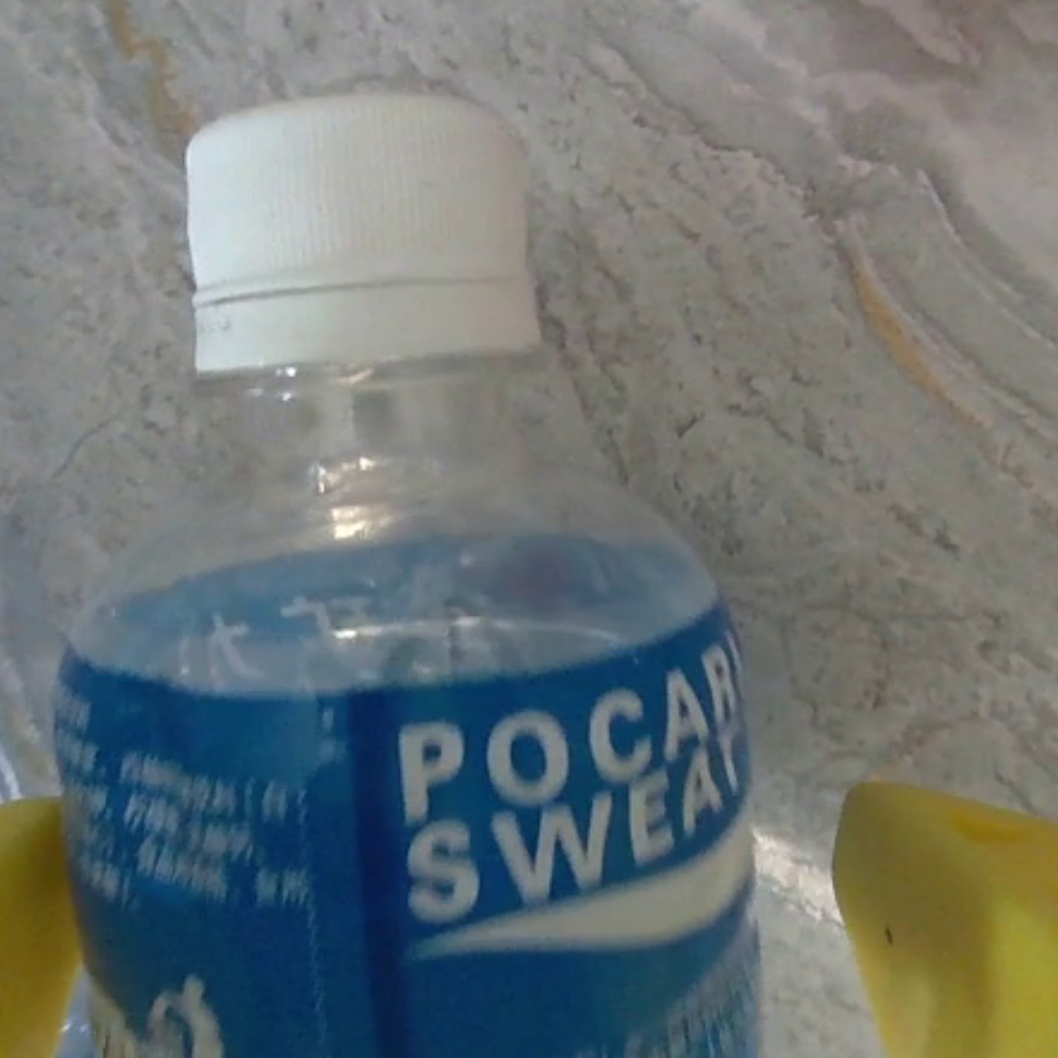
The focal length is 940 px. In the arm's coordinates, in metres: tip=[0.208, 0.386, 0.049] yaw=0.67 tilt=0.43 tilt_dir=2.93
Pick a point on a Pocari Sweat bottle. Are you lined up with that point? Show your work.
Pocari Sweat bottle: pixel (404, 795)
Spot straight below the gripper: (464, 837)
Gap right in the picture: about 0.004 m
Gap up in the picture: about 0.018 m
Picture right, in the arm's axes = (cos(yaw), sin(yaw)) = (cos(0.67), sin(0.67)) = (0.784, 0.621)
Picture up, in the arm's axes = (-sin(yaw), cos(yaw)) = (-0.621, 0.784)
Move = gap right * picture right + gap up * picture up = 0.004 * (0.784, 0.621) + 0.018 * (-0.621, 0.784) = (-0.008, 0.017) m
Target = tip + move = (0.208, 0.386) + (-0.008, 0.017) = (0.200, 0.403) m
Length of the move = sqrt((-0.008)^2 + 0.017^2) = 0.019 m
Lined up (within 0.02 m)? 0.019 < 0.02, so yes
